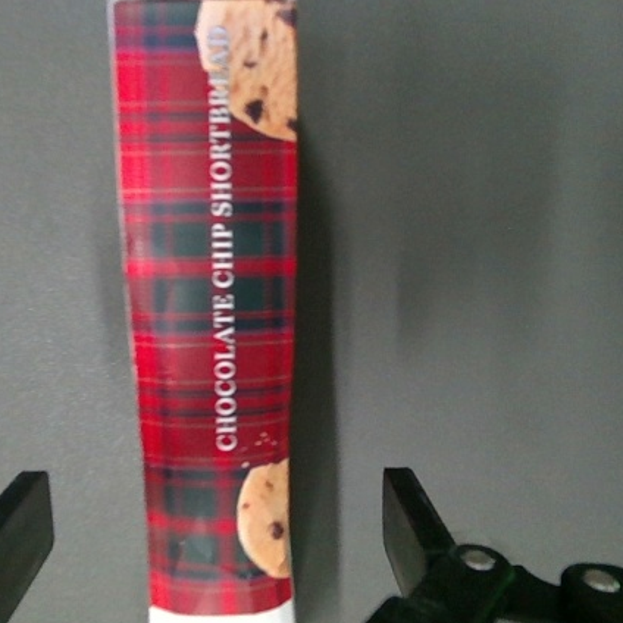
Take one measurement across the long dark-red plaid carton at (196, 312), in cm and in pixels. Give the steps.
True size ≈ 3.7 cm
Opposite edges: (129, 315), (294, 310)
Apparent size = √((294 − 129)² + (315 − 310)²) = 165 px
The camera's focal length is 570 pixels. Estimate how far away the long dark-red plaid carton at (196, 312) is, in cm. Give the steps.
Depth = focal length × true size ÷ apparent size = 570 × 3.7 ÷ 165 = 12.8 cm
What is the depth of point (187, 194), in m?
0.122
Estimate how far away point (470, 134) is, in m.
0.209
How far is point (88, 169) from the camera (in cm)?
20.6
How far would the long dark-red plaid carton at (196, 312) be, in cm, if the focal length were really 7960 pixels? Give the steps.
Depth = focal length × true size ÷ apparent size = 7960 × 3.7 ÷ 165 = 178.5 cm
